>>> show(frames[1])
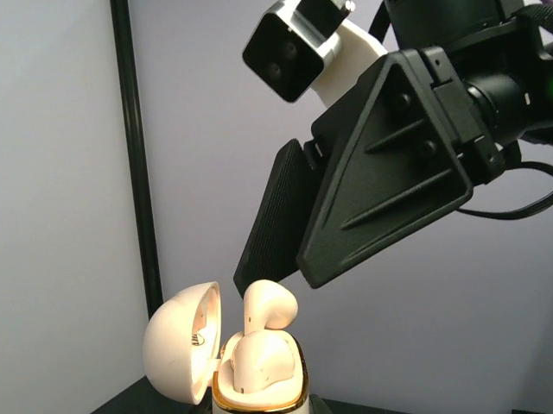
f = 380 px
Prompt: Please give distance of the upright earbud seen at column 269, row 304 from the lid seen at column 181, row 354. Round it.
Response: They're about 3 cm apart.

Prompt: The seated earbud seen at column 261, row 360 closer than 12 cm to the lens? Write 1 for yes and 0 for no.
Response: 1

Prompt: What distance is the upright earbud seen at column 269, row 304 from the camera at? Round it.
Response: The depth is 10 cm.

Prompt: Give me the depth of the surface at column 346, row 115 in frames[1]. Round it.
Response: Depth: 15 cm.

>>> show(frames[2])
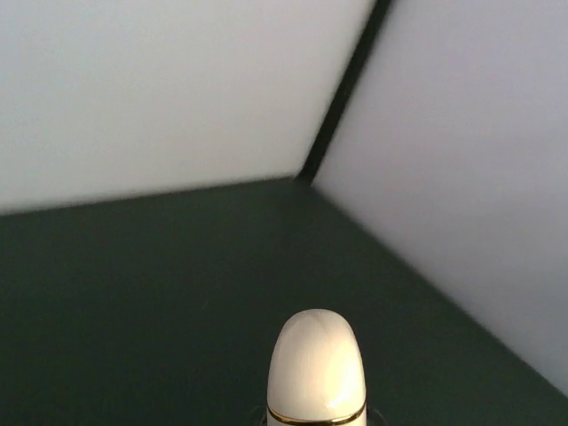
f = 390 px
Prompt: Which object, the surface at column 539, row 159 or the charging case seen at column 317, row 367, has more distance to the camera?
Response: The surface at column 539, row 159 is further away.

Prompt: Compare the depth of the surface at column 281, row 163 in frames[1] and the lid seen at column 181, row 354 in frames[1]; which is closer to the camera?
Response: The lid seen at column 181, row 354 in frames[1] is closer to the camera.

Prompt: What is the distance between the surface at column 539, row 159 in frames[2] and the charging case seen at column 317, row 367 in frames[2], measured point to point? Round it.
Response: Somewhere around 62 cm.

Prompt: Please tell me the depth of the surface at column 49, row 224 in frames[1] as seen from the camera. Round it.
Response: It's 66 cm away.

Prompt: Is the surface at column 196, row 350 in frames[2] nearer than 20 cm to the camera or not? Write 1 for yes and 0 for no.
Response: 0

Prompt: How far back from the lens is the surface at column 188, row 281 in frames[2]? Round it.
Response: Approximately 49 cm.

